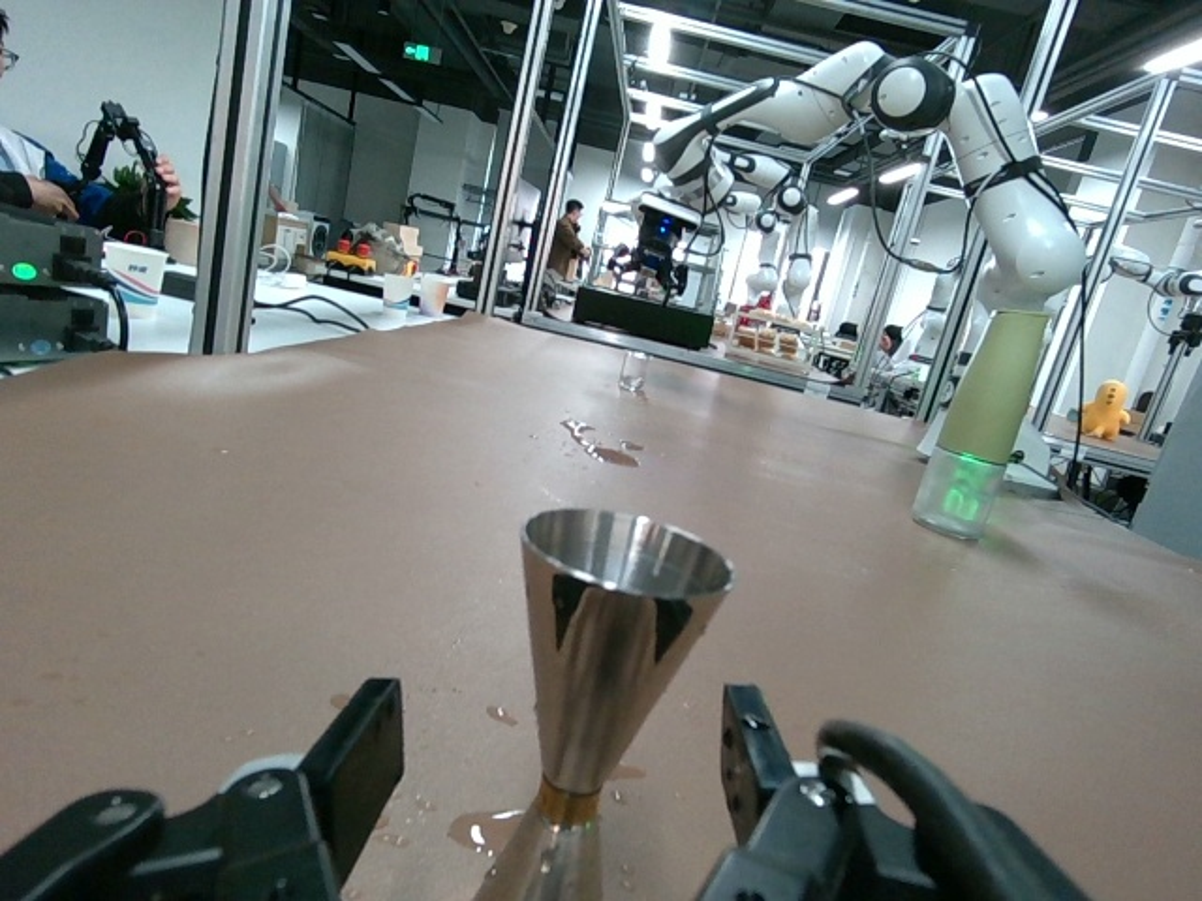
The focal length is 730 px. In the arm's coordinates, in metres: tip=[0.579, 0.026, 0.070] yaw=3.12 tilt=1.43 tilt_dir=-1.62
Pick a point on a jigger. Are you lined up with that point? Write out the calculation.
Jigger: at (620, 648)
Where the gripper would land if lowered straight down: (553, 769)
Offset right in the image ≈ 0.007 m
Offset up in the image ≈ -0.016 m (measured in the arm's xy plane; from this camera angle, the point appears above the landing spot)
Image right, in the arm's axes = (cos(yaw), sin(yaw)) = (cos(3.12), sin(3.12)) = (-1.000, 0.022)
Image up, in the arm's axes = (-sin(yaw), cos(yaw)) = (-0.022, -1.000)
Move = offset right * image right + offset up * image up = 0.007 * (-1.000, 0.022) + (-0.016) * (-0.022, -1.000) = (-0.007, 0.016) m
Goal = tip + move = (0.579, 0.026) + (-0.007, 0.016) = (0.572, 0.042) m
Distance to move = sqrt((-0.007)^2 + 0.016^2) = 0.017 m
Lined up (within 0.02 m)? 0.017 < 0.02, so yes
